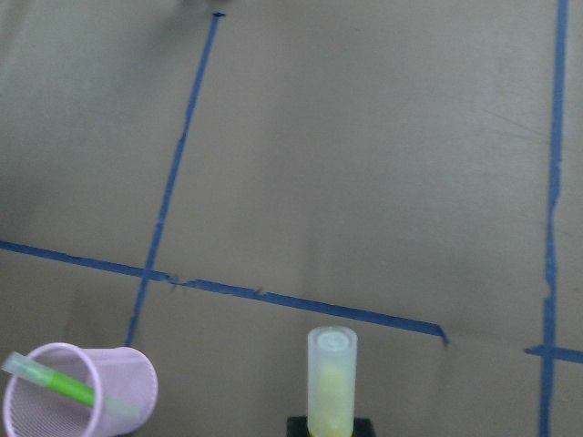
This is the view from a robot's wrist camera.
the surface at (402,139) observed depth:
45 centimetres
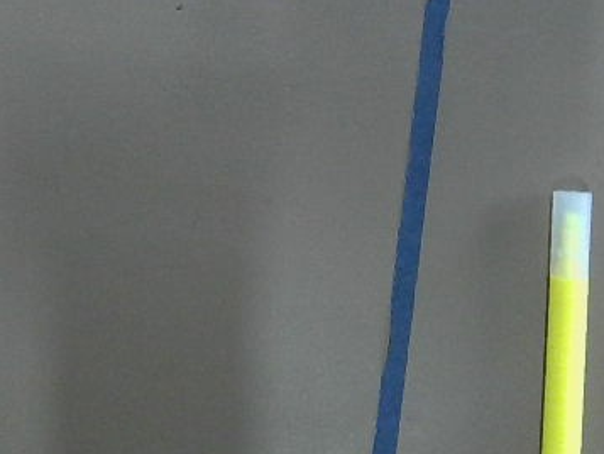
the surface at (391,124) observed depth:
33 centimetres
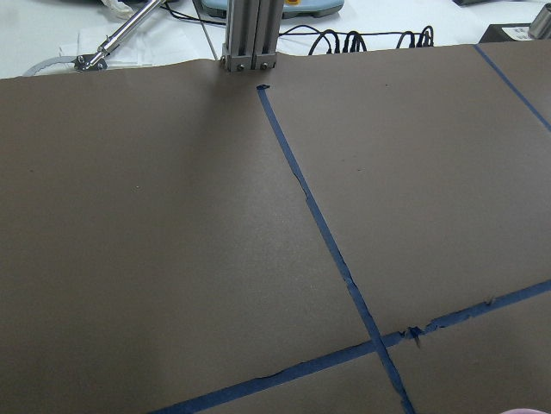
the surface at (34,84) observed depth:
47 centimetres
